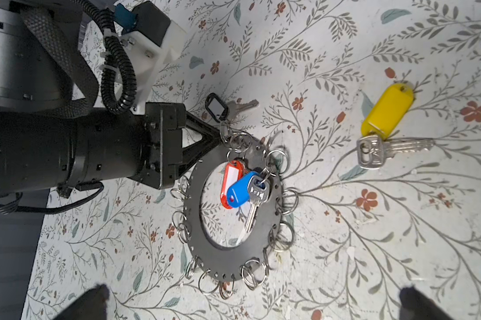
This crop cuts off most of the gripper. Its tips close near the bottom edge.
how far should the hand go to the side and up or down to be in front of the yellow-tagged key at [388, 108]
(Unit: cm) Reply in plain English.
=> The lateral and vertical move bringing the gripper in line with the yellow-tagged key at [388, 108] is 10.7 centimeters right and 0.3 centimeters up.
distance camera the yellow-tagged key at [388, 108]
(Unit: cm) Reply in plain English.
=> The distance between the lens and the yellow-tagged key at [388, 108] is 22.8 centimeters.
